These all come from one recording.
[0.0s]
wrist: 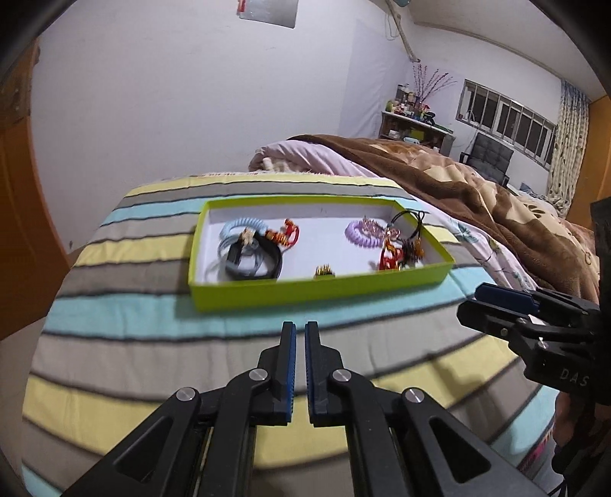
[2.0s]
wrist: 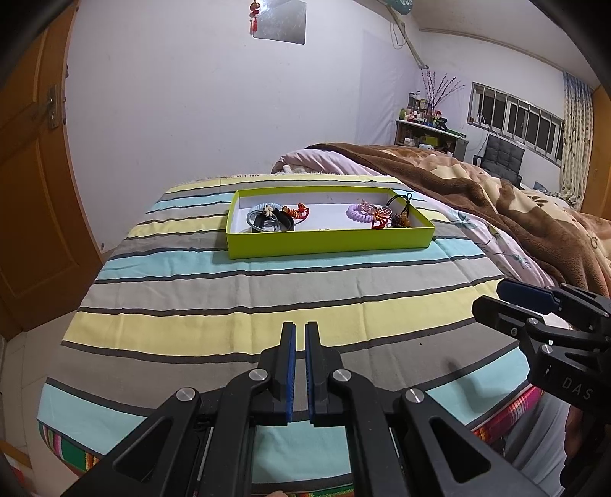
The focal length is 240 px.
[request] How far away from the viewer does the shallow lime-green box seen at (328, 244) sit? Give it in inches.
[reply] ~11.0 inches
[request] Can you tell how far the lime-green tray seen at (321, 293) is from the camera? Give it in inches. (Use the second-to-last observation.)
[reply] ~8.1 inches
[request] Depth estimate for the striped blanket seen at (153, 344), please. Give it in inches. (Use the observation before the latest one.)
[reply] ~6.1 inches
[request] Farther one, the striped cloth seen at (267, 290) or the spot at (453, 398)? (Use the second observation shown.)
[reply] the striped cloth seen at (267, 290)
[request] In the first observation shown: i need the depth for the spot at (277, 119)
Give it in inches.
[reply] ~51.8 inches
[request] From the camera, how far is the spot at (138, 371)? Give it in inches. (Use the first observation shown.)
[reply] ~5.3 inches
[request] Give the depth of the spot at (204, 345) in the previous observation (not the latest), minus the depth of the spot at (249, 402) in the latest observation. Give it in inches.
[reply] 4.1 inches
